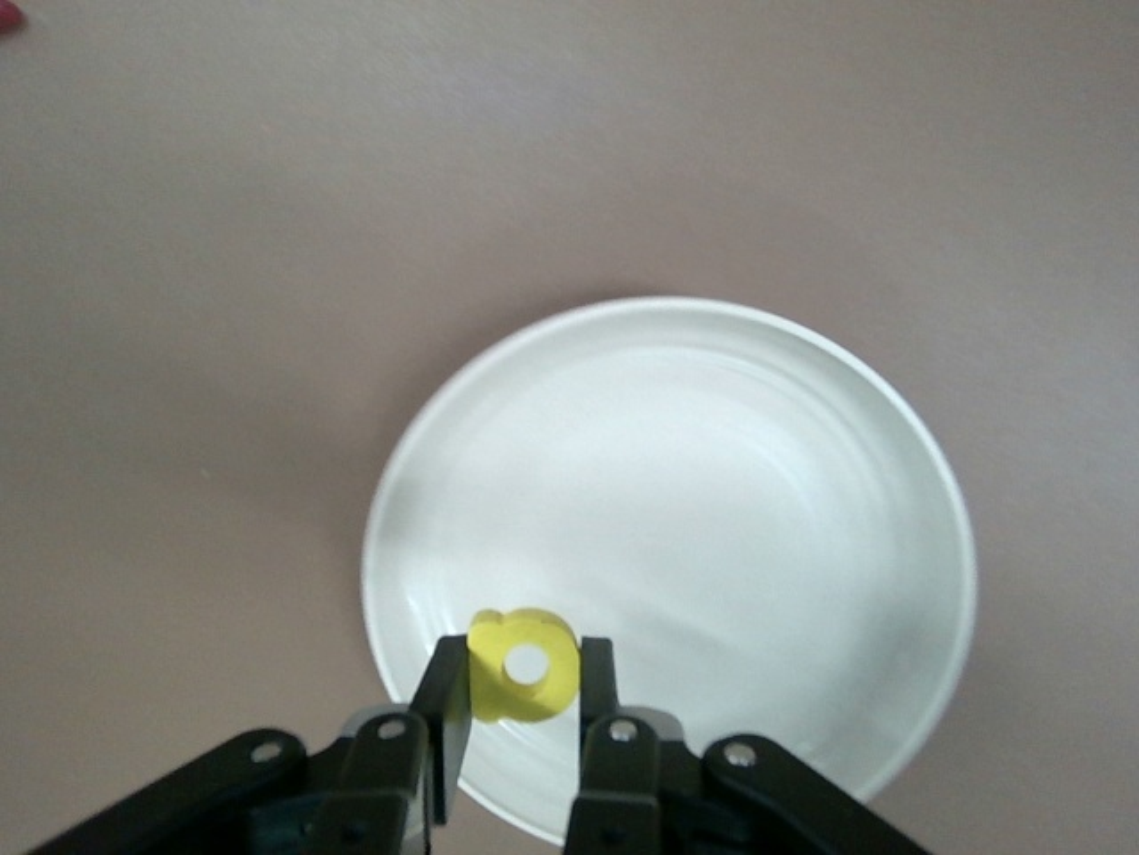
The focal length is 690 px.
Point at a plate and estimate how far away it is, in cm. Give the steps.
Location: (678, 472)
Edge pixels: (388, 464), (974, 589)
Span in pixels = sqrt((974 - 388)^2 + (589 - 464)^2) = 599 px
True span ≈ 19.0 cm
Distance = focal length * true span / span in pixels = 690 * 19.0 / 599 = 21.9 cm
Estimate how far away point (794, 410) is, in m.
0.226
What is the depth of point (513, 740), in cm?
25.6
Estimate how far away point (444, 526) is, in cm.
24.0
